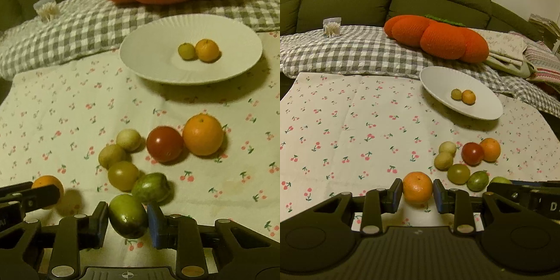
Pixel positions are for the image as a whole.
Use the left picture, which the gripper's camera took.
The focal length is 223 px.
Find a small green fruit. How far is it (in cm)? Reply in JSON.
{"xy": [186, 51], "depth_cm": 29.4}
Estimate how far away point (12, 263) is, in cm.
5.5
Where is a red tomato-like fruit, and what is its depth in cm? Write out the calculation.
Pixel: (164, 144)
Edge pixels: (151, 131), (178, 157)
Apparent size = sqrt((178 - 151)**2 + (157 - 131)**2) = 37 px
Physical size ~ 3.6 cm
Distance from the camera = focal length * physical size / apparent size = 223 * 3.6 / 37 = 21.7 cm
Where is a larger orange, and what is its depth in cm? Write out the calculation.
Pixel: (202, 134)
Edge pixels: (192, 116), (213, 153)
Apparent size = sqrt((213 - 192)**2 + (153 - 116)**2) = 43 px
Physical size ~ 4.0 cm
Distance from the camera = focal length * physical size / apparent size = 223 * 4.0 / 43 = 20.7 cm
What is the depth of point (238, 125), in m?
0.215
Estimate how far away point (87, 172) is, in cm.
24.5
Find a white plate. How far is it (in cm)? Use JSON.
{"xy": [149, 46], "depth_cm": 32.3}
